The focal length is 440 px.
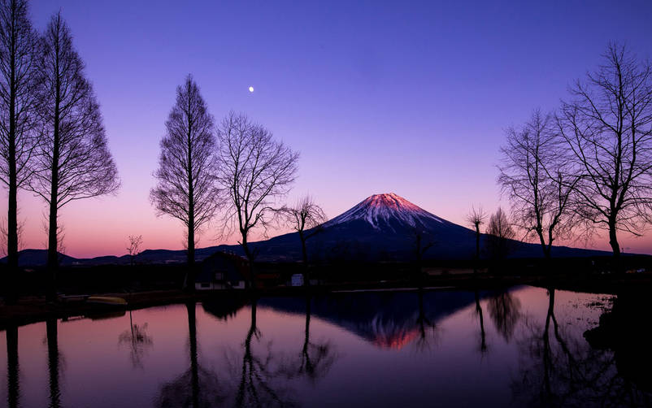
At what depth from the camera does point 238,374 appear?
10.8 meters

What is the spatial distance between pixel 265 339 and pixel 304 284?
3327 cm

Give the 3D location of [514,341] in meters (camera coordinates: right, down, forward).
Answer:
(6.23, 4.56, 14.29)

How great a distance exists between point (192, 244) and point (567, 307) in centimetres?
2543

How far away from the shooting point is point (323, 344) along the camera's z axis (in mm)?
14889

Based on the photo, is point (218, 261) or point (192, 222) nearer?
point (192, 222)

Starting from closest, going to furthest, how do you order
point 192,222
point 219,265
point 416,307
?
point 416,307 → point 192,222 → point 219,265

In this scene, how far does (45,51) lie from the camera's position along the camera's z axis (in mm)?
25365

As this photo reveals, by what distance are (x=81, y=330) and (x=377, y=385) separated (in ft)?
48.6

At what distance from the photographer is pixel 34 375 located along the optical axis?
11293 mm

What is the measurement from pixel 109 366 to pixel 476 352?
413 inches

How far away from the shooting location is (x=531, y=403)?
8015 millimetres

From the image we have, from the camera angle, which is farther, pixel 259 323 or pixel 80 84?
pixel 80 84

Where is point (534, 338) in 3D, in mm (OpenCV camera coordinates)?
(7083, 4570, 14634)

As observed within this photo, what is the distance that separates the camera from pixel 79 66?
2639 centimetres

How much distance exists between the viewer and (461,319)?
66.5ft

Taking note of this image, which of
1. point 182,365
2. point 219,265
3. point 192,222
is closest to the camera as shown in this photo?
point 182,365

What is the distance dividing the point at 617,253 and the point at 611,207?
3808 mm

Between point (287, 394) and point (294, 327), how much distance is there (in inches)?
399

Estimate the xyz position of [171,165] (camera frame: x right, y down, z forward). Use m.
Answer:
(-12.04, -3.00, 34.49)

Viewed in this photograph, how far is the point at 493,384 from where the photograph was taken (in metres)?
9.48

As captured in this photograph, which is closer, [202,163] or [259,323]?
[259,323]

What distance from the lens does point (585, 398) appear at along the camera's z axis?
26.7 ft
